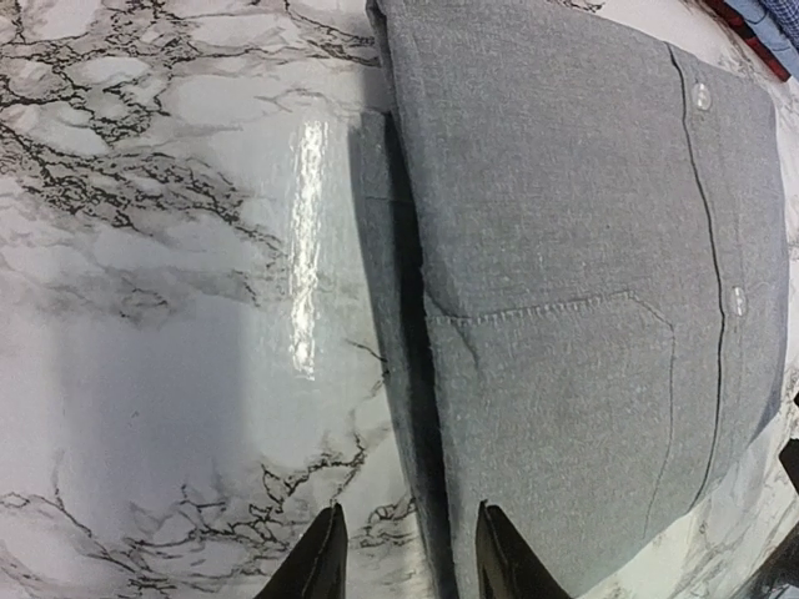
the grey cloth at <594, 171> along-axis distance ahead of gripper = 8.8 cm
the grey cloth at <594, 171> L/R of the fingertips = right
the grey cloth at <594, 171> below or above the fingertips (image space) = above
